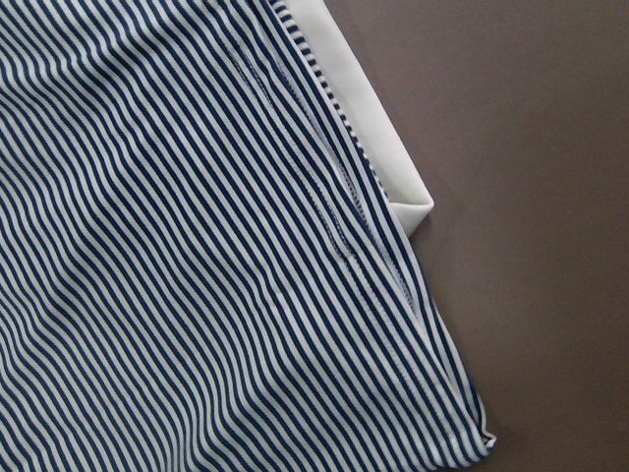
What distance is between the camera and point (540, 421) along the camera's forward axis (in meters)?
0.247

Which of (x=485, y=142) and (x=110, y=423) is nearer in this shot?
(x=485, y=142)

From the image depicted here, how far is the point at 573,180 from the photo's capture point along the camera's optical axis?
23.9cm

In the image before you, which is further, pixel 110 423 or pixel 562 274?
pixel 110 423

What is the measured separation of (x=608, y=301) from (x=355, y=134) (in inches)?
6.35

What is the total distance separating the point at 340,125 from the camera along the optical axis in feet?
0.778

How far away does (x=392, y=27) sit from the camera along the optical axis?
243 millimetres

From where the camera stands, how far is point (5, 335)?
265 millimetres

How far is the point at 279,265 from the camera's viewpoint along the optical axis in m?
0.246

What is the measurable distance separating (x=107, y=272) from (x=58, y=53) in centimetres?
12.5

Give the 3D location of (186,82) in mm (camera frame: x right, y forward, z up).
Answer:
(-71, 248, 83)

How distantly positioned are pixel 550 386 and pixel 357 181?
0.153 metres

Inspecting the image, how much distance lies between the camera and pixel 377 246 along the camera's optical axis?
239 mm

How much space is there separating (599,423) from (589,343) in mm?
44

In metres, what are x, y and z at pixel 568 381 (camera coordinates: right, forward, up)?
(0.136, 0.245, -0.079)

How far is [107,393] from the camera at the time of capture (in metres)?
0.265

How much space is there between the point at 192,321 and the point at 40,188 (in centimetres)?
11.5

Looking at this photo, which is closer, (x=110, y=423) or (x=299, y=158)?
(x=299, y=158)

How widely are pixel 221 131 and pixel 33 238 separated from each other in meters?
0.126

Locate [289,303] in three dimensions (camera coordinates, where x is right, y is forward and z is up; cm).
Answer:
(-1.4, 24.5, -3.7)

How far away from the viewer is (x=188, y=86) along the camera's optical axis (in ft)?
0.814
